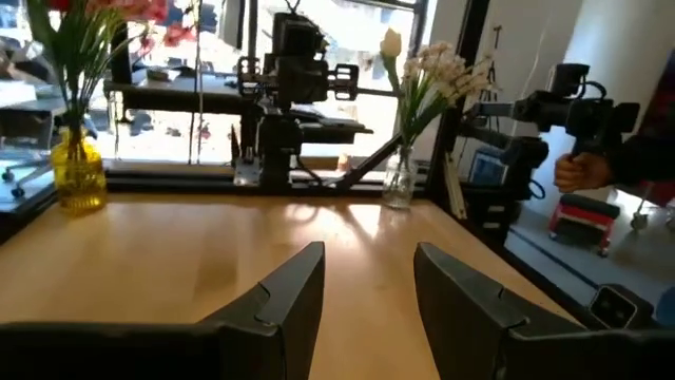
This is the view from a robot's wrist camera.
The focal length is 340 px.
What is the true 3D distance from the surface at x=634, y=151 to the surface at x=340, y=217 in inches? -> 21.0 inches
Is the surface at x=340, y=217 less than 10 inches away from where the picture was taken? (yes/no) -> no
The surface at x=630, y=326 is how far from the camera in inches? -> 15.4 inches
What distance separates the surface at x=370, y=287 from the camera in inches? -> 17.8 inches
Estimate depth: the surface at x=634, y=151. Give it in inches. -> 23.3 inches
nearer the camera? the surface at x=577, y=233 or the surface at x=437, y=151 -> the surface at x=437, y=151
